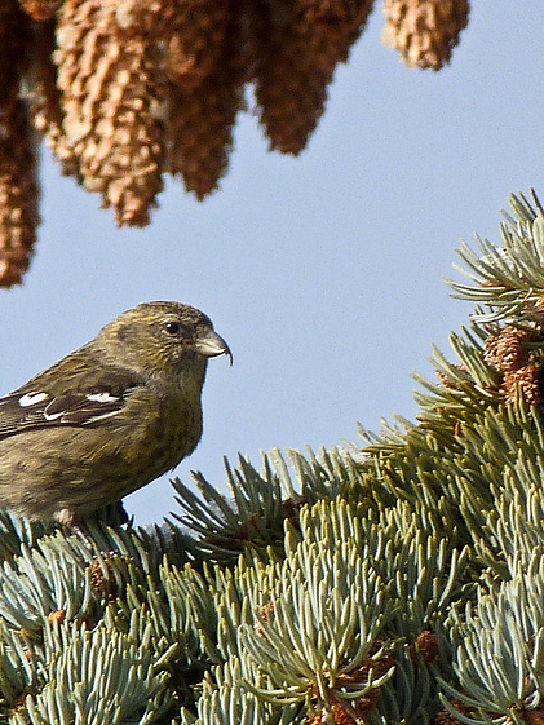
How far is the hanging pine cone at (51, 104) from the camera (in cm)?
730.7
